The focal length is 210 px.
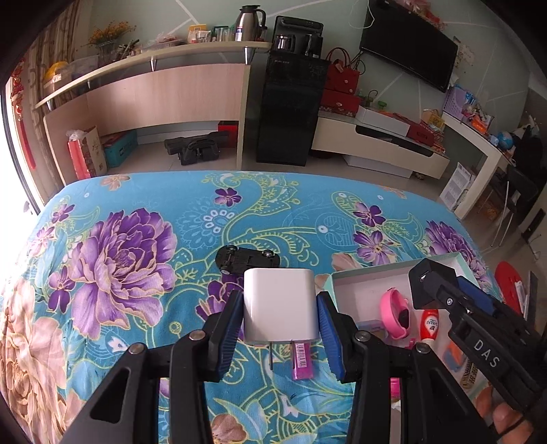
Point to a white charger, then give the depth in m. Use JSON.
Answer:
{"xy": [278, 305], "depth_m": 0.107}

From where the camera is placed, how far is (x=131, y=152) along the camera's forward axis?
3.966ft

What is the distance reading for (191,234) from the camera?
27.0 centimetres

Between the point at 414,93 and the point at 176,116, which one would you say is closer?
the point at 176,116

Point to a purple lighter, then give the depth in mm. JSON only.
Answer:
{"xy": [302, 359], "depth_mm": 181}

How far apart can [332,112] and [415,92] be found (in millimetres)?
906

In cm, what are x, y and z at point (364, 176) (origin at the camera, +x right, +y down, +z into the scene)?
(61.6, -45.9, 135.5)

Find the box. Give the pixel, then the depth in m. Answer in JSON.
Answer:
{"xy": [393, 270], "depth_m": 0.259}

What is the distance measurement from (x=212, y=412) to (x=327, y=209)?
1.059ft

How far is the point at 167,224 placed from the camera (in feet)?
0.902

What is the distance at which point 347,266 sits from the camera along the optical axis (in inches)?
10.79

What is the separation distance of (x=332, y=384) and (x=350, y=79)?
61.12 inches

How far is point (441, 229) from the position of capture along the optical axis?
1.184 feet

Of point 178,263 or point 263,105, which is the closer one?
point 178,263

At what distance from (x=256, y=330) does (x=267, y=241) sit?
0.188 metres

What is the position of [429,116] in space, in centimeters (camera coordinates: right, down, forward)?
(134.5, -110.1, 125.1)

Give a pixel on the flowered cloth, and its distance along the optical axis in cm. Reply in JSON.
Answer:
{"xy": [137, 205], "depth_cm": 29.2}

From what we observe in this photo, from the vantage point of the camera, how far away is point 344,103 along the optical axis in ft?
3.745

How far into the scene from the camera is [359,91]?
1.189 m

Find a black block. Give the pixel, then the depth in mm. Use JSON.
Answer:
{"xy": [418, 292], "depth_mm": 152}

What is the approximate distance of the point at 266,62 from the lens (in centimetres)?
95.9

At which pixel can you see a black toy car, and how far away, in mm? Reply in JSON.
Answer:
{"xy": [246, 260], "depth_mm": 236}

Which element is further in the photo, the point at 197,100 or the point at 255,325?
the point at 197,100
